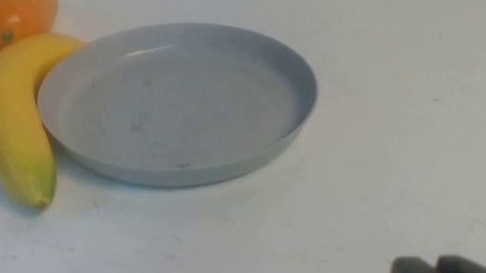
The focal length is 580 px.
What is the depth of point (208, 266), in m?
0.277
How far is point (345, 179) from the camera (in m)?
0.324
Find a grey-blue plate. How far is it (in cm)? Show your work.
Position in the image: (168, 104)
Edge pixels: (38, 105), (314, 105)
Span in pixels = 314 - 38 = 276 px
True span: about 16.5 cm
Depth = focal length * true span / span in pixels = 580 * 16.5 / 276 = 34.7 cm
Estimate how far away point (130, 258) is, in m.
0.281
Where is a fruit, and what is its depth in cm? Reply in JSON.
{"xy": [12, 5], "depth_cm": 39.8}
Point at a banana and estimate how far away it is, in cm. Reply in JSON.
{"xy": [15, 138], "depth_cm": 30.8}
